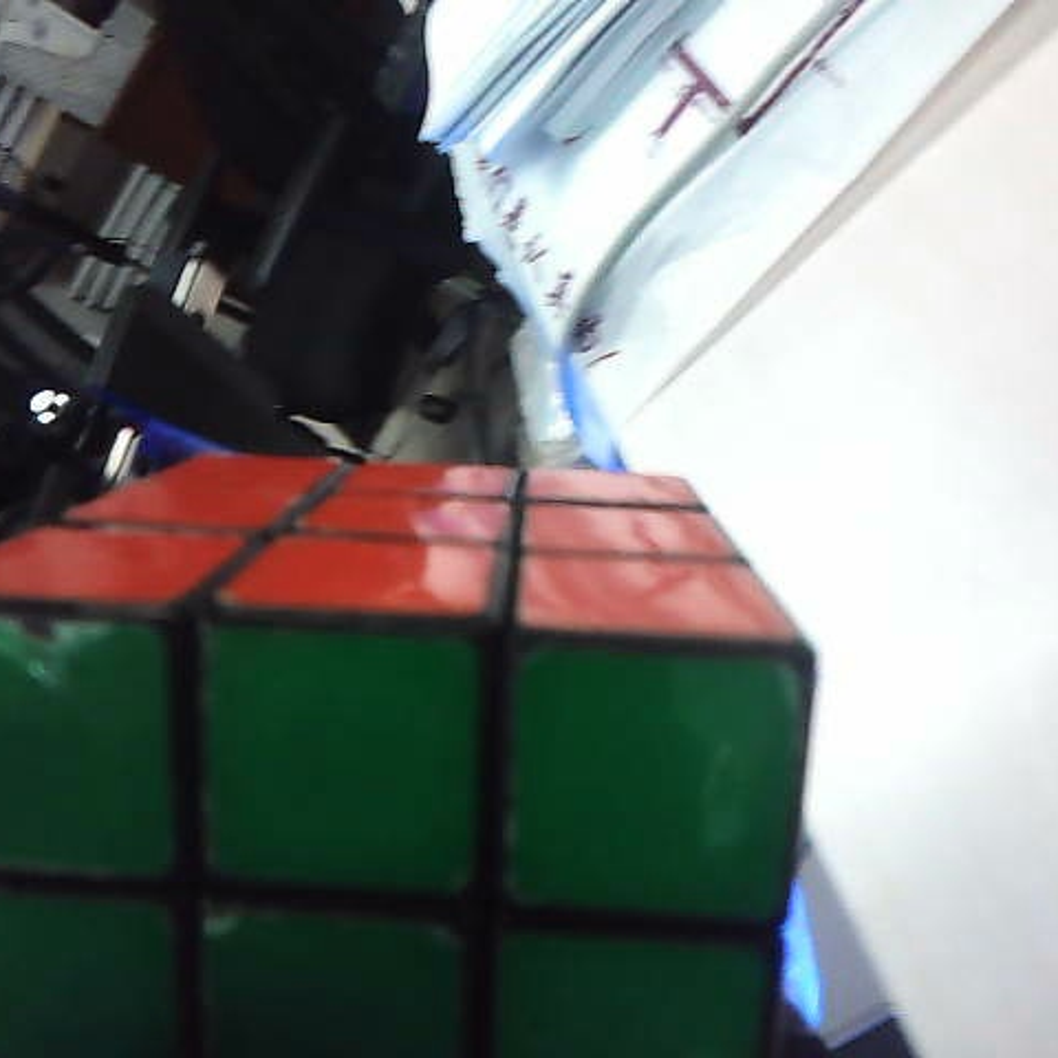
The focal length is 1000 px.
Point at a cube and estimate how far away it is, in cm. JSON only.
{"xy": [298, 981], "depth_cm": 7.0}
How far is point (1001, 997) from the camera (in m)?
0.267
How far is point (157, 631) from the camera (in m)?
0.066
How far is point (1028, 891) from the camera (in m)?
0.271
